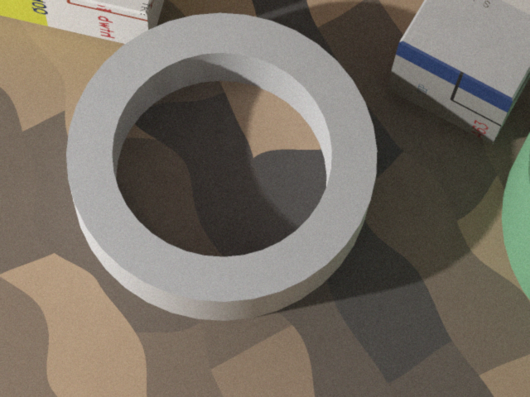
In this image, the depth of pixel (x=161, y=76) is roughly 53.5 centimeters.
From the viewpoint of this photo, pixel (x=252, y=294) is 50.4 centimeters away.
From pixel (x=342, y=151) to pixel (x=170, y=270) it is 7.3 centimeters.
